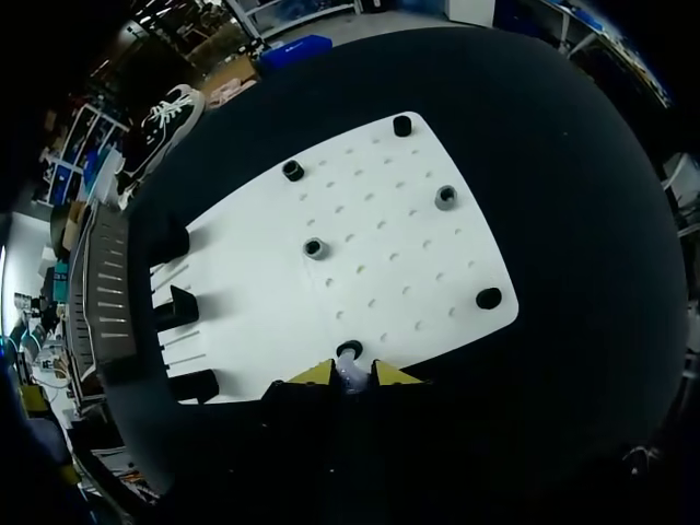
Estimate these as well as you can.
> What depth would a depth sensor at the camera report for the white board at (405,252)? Measure in centimetres.
The depth is 12.6 cm.
> How far from the camera would you say pixel (226,324) is? Measure in centimetres.
It's roughly 14.8 cm from the lens.
> Which one is more in the foreground, pixel (248,140) or pixel (336,298)?
Pixel (336,298) is nearer.
> What distance separates pixel (306,112) from the camera? Measure in centimetres.
Around 16.5 cm.
> For pixel (279,273) and pixel (190,150), whose distance to the camera is larger?
The more distant is pixel (190,150).
> Estimate the camera's range to pixel (219,351). Measure in centimetres.
Approximately 14.8 cm.
> Give me the direct distance from the white board at (405,252) to pixel (226,324). Measure in centimetres.
It comes to 13.3 cm.
